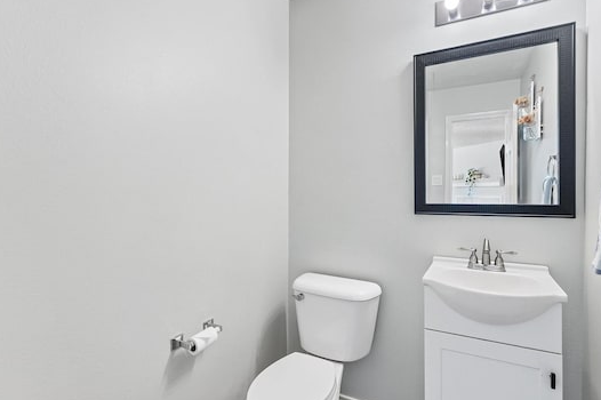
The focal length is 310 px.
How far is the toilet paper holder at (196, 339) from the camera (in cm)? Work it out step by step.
Edges: (171, 352), (222, 327)
Physical span ≈ 22.3 cm
Span in pixels = √((222 - 171)² + (352 - 327)²) = 57 px
Distance from the camera = focal length · physical span / span in pixels = 310 · 22.3 / 57 = 121.3 cm
